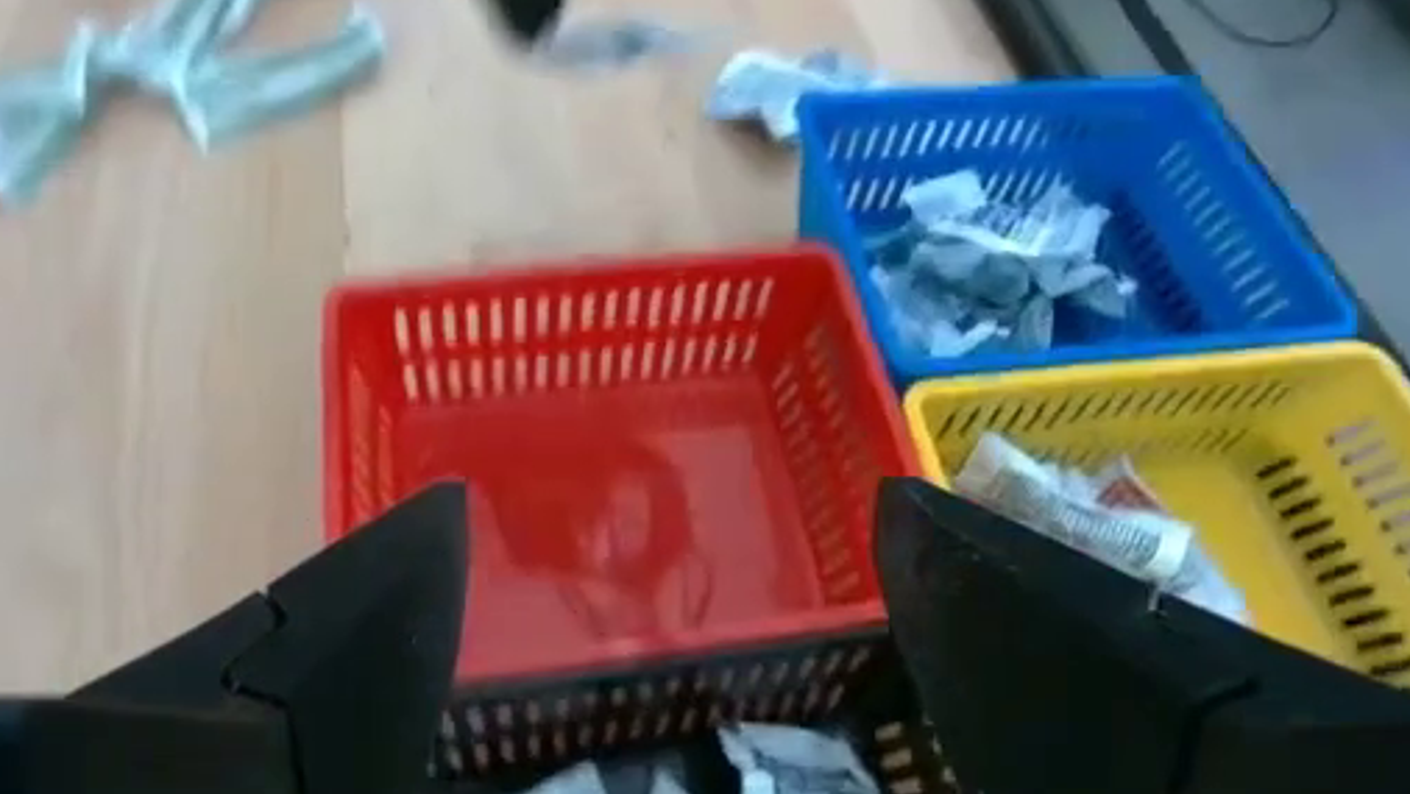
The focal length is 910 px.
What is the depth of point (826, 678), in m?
0.230
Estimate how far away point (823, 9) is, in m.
0.424
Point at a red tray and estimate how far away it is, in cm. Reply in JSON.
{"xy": [606, 480], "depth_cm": 28.7}
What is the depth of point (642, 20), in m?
0.413
